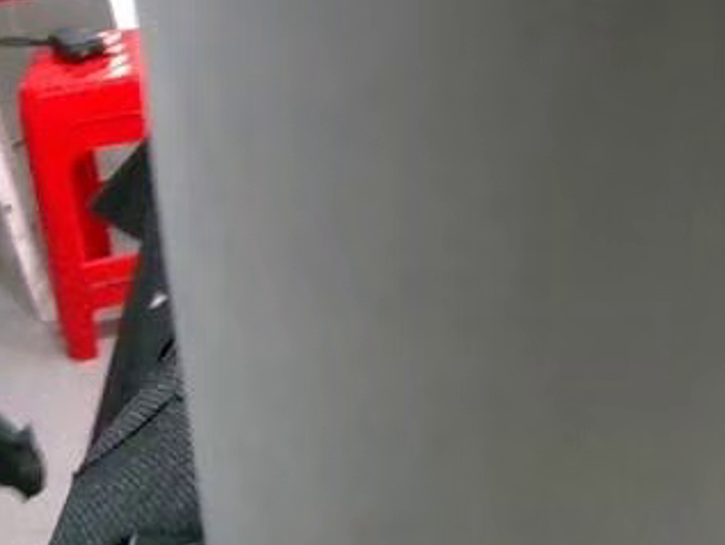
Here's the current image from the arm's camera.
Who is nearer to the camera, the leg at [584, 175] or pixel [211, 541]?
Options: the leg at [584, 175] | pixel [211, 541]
the leg at [584, 175]
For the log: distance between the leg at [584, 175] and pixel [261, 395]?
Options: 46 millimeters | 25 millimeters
25 millimeters
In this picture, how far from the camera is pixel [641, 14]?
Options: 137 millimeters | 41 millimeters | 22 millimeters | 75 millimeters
41 millimeters
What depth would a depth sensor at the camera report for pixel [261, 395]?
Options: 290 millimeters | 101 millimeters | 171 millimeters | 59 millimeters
59 millimeters
